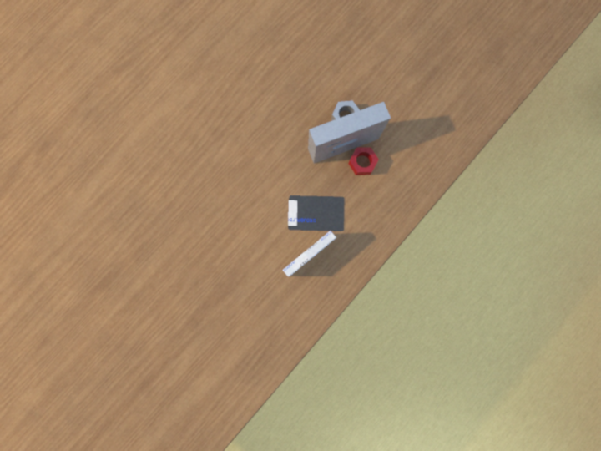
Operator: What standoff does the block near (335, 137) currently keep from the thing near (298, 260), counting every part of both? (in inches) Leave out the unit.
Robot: 4.5
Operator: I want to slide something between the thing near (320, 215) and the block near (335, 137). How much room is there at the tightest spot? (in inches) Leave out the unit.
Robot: 2.0
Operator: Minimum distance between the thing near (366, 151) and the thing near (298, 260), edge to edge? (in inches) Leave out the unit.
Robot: 4.0
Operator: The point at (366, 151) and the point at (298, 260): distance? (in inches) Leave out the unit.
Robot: 7.8
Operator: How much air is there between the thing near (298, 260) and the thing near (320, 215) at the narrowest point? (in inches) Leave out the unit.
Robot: 0.2
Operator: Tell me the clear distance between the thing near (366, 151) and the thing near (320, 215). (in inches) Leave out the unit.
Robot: 1.6
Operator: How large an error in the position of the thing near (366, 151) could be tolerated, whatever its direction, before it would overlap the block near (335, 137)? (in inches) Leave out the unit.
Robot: 0.2
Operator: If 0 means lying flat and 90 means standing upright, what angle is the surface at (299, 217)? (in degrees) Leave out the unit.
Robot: 0
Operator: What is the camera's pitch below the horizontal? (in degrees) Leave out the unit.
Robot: 83
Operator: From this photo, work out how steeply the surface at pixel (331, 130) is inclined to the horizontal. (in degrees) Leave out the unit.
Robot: 0
